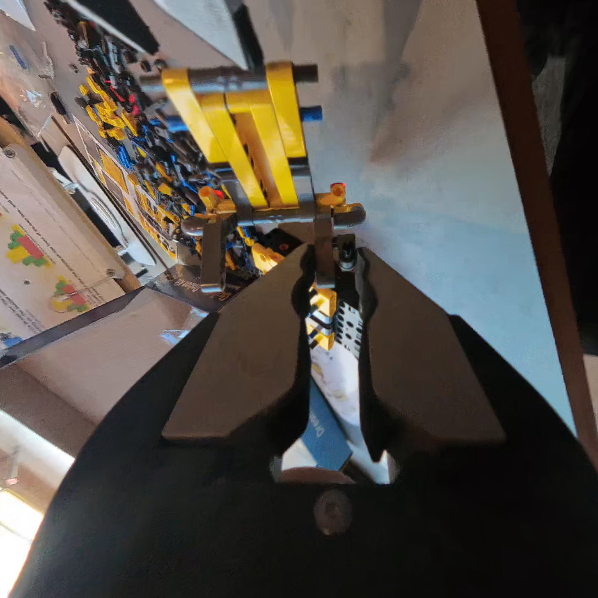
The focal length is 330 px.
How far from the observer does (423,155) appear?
0.447 ft

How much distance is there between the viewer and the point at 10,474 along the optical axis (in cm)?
548.9

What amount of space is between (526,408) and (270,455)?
5.5 centimetres

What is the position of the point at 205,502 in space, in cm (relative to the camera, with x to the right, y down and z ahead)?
(-1.4, 3.1, 5.5)

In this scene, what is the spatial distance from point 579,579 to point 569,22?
261 mm

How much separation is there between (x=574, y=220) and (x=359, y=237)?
16.3 centimetres

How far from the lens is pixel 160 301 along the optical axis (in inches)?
20.67

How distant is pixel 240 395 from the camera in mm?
75

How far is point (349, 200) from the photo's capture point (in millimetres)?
186

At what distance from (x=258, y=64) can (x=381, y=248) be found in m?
0.12

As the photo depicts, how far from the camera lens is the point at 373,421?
72 millimetres

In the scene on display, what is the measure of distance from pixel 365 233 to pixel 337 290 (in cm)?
4.4

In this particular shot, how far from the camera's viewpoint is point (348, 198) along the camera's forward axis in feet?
0.61

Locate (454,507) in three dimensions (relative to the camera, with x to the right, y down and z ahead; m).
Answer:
(0.024, 0.032, 0.049)

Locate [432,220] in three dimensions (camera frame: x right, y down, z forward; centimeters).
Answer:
(6.6, -3.9, 15.3)

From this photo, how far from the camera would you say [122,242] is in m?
0.72

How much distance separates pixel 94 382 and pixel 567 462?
0.65 m

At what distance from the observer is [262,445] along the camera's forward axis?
0.232ft
